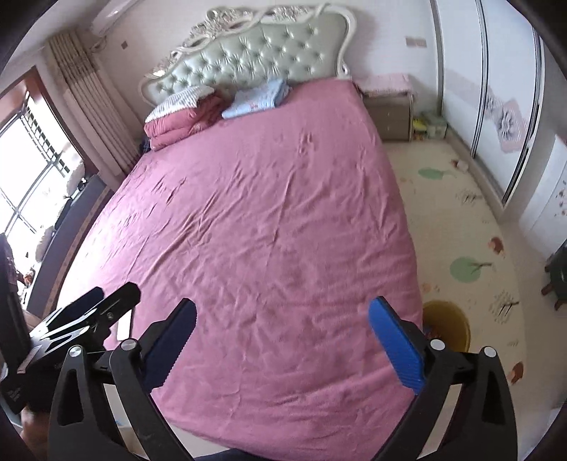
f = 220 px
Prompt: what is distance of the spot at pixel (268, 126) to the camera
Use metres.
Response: 1.109 metres

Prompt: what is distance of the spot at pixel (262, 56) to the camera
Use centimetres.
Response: 129.9 centimetres

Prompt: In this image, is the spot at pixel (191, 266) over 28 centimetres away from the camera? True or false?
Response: true

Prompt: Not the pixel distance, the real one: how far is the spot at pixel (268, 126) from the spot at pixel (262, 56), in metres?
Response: 0.856 metres

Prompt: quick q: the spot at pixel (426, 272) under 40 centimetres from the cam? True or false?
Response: false

